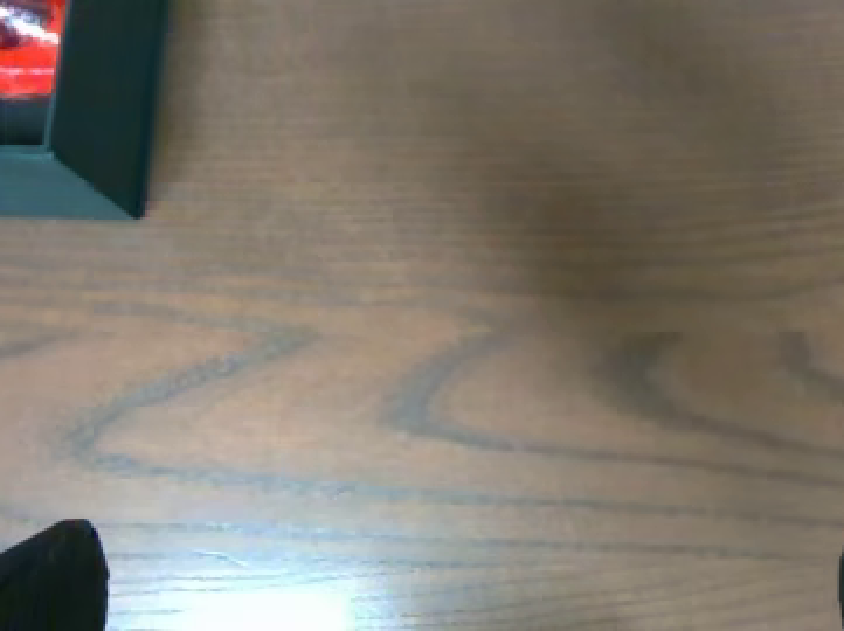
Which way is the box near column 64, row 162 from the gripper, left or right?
left
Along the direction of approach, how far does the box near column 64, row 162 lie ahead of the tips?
18.5 centimeters
